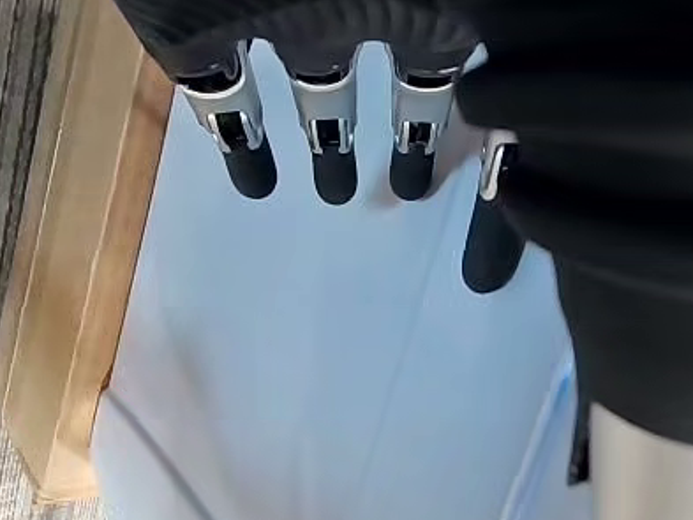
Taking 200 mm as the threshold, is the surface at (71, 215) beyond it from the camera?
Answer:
Yes.
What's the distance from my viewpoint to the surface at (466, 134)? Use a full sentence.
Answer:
The camera's distance to the surface at (466, 134) comes out to 158 mm.
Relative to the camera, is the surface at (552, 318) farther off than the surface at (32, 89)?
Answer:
No.
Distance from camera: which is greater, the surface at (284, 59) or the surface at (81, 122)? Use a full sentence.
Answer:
Depth comparison of the surface at (284, 59) and the surface at (81, 122): the farther is the surface at (81, 122).
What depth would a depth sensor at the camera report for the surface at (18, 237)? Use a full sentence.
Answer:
The camera's distance to the surface at (18, 237) comes out to 473 mm.
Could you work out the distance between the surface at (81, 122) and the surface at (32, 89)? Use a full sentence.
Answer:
The surface at (81, 122) and the surface at (32, 89) sit about 139 mm from each other.
